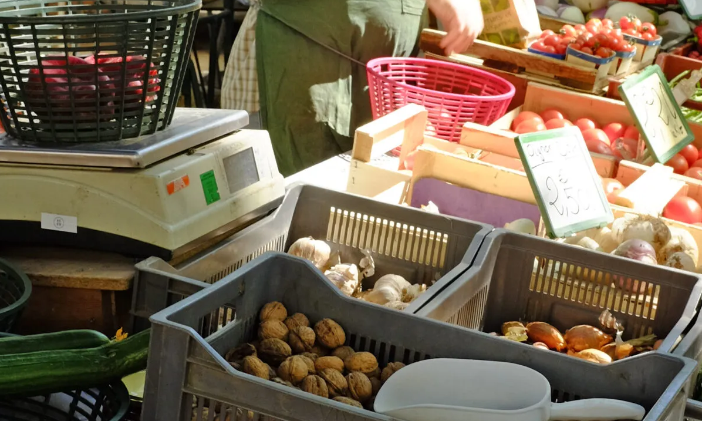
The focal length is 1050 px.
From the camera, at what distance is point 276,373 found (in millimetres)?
1774

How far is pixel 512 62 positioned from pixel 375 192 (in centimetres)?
170

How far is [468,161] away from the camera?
3000 mm

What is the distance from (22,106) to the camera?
2256mm

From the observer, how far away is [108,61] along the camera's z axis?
222cm

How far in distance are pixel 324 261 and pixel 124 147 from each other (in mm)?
551

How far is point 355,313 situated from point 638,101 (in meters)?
1.76

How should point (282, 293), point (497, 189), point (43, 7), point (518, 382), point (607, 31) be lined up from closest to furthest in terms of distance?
1. point (518, 382)
2. point (282, 293)
3. point (43, 7)
4. point (497, 189)
5. point (607, 31)

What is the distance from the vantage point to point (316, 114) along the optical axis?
13.8 feet

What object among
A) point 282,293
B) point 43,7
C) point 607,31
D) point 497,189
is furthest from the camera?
point 607,31

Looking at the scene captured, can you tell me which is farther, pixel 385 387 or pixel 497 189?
pixel 497 189

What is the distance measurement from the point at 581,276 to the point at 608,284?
0.21ft

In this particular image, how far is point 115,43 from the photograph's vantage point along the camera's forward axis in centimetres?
218

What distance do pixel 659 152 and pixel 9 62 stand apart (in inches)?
81.4

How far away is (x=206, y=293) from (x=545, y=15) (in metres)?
4.29

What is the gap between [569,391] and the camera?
5.85ft

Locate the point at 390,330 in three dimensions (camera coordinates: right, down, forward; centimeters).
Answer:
(7, 22, 189)

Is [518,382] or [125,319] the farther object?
[125,319]

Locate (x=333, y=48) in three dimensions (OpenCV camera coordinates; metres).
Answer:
(-0.07, -0.63, 4.13)

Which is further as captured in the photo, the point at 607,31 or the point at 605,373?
the point at 607,31

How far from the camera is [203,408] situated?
1.66 meters

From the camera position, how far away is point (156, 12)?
2.18 metres

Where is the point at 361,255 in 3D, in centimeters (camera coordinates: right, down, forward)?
(3, 11, 261)
